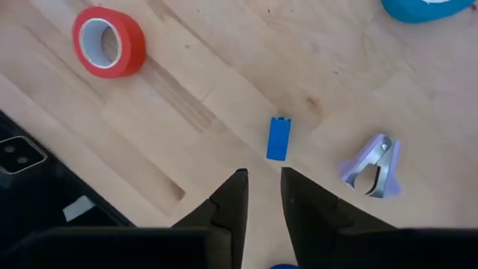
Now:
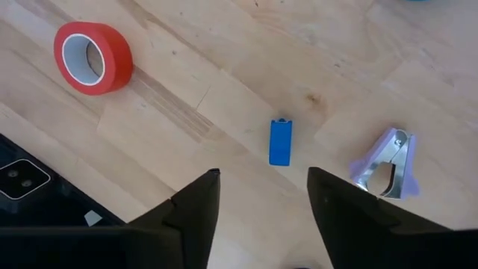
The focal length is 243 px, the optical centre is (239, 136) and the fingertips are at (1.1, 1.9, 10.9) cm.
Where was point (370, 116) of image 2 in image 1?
[361, 121]
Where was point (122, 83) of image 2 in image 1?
[133, 69]
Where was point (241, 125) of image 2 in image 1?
[243, 120]
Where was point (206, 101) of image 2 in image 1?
[212, 95]
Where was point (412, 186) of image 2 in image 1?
[394, 187]
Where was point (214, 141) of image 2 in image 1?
[215, 133]
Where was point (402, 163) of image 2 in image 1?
[387, 166]
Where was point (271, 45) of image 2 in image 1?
[278, 49]
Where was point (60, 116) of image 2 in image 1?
[65, 97]
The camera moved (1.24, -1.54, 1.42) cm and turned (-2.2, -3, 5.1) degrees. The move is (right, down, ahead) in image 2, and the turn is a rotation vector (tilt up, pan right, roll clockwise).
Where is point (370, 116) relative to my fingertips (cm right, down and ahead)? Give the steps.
Match in image 1: (361, 121)
Lens distortion: small
Corrected for the turn = (361, 121) rotated by (2.2, 3, -5.1) degrees = (376, 99)
Parallax in y = 99 − 116 = -17 px
Pixels from centre = 99 − 136 = -37 px
Depth = (focal length × move down − pixels from centre × move ahead) ÷ parallax = (243 × (-1.54) − (-37) × 1.42) ÷ (-17) = (-374.22 − (-52.54)) ÷ (-17) = -321.68 ÷ (-17) = 18.9 cm
Right of the camera = (x − centre x) × depth ÷ focal length = (370 − 239) × 18.9 ÷ 243 = 10.2 cm
Down from the camera = (y − centre y) × depth ÷ focal length = (116 − 136) × 18.9 ÷ 243 = -1.6 cm
From the fingertips = (right, down, depth) − fingertips = (10.2, -1.6, 18.9) − (1.1, 1.9, 10.9) = (9.1, -3.5, 8.0) cm
Between the fingers? no
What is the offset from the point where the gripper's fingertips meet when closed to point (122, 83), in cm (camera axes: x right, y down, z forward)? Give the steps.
Match in image 1: (133, 69)
Lens distortion: small
Corrected for the turn = (133, 69) rotated by (2.2, 3, -5.1) degrees = (141, 70)
Parallax in x = 141 − 122 = 19 px
Pixels from centre = 141 − 239 = -98 px
Depth = (focal length × move right − pixels from centre × move ahead) ÷ parallax = (243 × 1.24 − (-98) × 1.42) ÷ 19 = (301.32 − (-139.16)) ÷ 19 = 440.48 ÷ 19 = 23.2 cm
Right of the camera = (x − centre x) × depth ÷ focal length = (122 − 239) × 23.2 ÷ 243 = -11.2 cm
Down from the camera = (y − centre y) × depth ÷ focal length = (83 − 136) × 23.2 ÷ 243 = -5.1 cm
From the fingertips = (right, down, depth) − fingertips = (-11.2, -5.1, 23.2) − (1.1, 1.9, 10.9) = (-12.3, -7.0, 12.3) cm
Between the fingers? no
